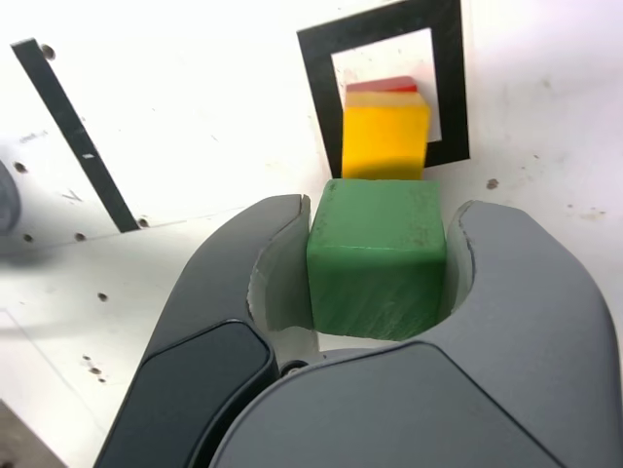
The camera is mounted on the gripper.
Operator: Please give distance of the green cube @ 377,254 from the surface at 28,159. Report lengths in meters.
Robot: 0.313 meters
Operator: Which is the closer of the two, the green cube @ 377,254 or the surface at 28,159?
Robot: the green cube @ 377,254
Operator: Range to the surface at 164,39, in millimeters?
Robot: 244 millimeters
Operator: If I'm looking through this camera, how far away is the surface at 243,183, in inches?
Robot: 11.4 inches
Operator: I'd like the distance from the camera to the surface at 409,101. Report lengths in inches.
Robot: 7.3 inches
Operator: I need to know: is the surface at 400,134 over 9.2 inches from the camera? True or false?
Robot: false
